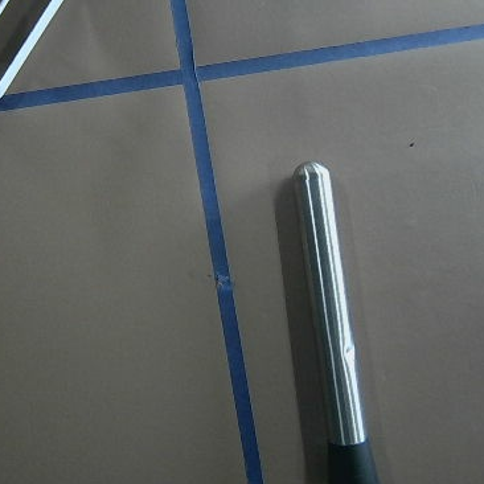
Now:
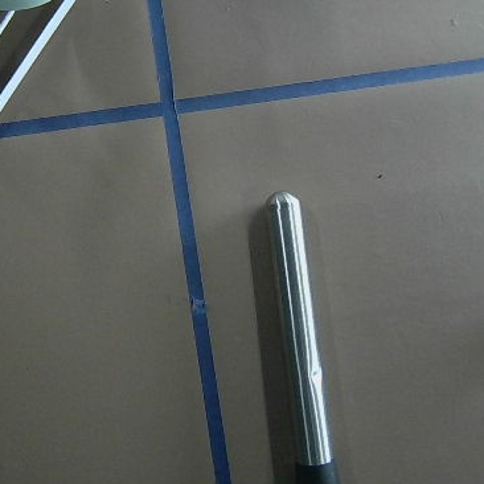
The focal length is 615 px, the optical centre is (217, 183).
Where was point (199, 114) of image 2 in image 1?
[221, 81]
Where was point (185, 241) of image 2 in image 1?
[209, 215]
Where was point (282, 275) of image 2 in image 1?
[311, 249]
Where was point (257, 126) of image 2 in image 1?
[282, 93]
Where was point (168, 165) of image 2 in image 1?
[190, 136]
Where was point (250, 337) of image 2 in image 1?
[278, 314]
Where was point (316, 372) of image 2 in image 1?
[349, 348]
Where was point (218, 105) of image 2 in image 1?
[241, 71]
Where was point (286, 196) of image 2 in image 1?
[315, 166]
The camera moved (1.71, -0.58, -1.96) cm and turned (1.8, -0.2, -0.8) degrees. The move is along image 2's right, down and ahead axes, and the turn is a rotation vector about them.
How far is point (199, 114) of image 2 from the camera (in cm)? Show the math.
In image 1: (221, 81)
Lens distortion: small
Corrected for the turn = (221, 81) rotated by (-1.8, 0.2, 0.8) degrees = (224, 101)
Disparity in x = 224 - 199 = 25 px
Pixels from centre = 224 - 217 = 7 px
Depth = (focal length * move right - pixels from centre * move ahead) / disparity = (615 * 1.71 - 7 * (-1.96)) / 25 = (1051.65 - (-13.72)) / 25 = 1065.37 / 25 = 42.6 cm
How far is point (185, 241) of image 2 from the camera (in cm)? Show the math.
In image 1: (209, 215)
Lens distortion: small
Corrected for the turn = (209, 215) rotated by (-1.8, 0.2, 0.8) degrees = (211, 234)
Disparity in x = 211 - 185 = 26 px
Pixels from centre = 211 - 217 = -6 px
Depth = (focal length * move right - pixels from centre * move ahead) / disparity = (615 * 1.71 - (-6) * (-1.96)) / 26 = (1051.65 - 11.76) / 26 = 1039.89 / 26 = 40.0 cm
